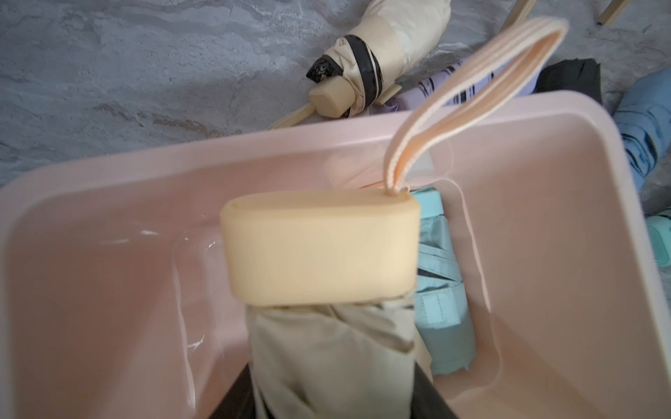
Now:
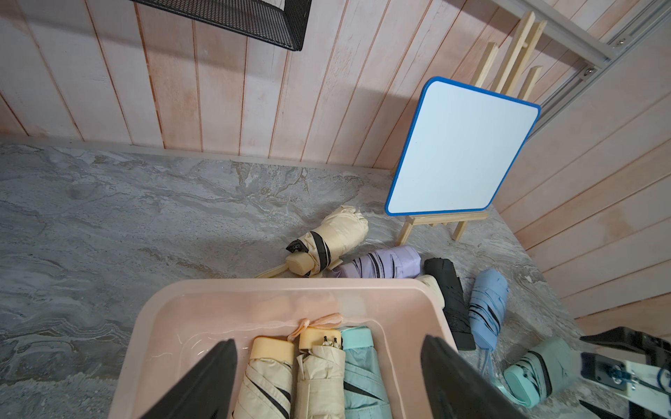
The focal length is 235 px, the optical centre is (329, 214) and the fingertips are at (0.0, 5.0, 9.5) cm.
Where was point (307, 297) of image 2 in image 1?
[339, 155]
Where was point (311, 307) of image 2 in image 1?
[347, 170]
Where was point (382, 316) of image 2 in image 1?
[469, 171]
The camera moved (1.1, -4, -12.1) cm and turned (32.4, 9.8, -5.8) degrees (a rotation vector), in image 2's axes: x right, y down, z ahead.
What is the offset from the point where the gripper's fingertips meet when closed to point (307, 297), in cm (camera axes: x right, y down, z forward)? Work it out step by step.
Same point in image 1: (339, 155)
Lens distortion: small, but non-square pixels can throw off triangulation
Estimated depth ≈ 24.8 cm
Right of the camera ≈ -2.4 cm
Down from the camera ≈ 8.2 cm
Offset = (right, down, depth) - fingertips = (-2.4, 8.2, 24.8) - (0.0, 5.0, 9.5) = (-2.4, 3.2, 15.3) cm
Would closing now pinch that exact spot? no
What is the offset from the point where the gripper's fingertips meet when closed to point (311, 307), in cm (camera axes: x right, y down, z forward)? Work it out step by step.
Same point in image 1: (347, 170)
Lens distortion: small
Corrected for the turn = (347, 170) rotated by (-32.4, -9.8, 5.8) degrees = (303, 308)
Parallax in x = 303 - 311 = -8 px, too small to triangulate
Estimated depth ≈ 26.8 cm
Right of the camera ≈ -2.0 cm
Down from the camera ≈ 9.9 cm
Offset = (right, down, depth) - fingertips = (-2.0, 9.9, 26.8) - (0.0, 5.0, 9.5) = (-2.0, 4.9, 17.3) cm
Would closing now pinch that exact spot? no
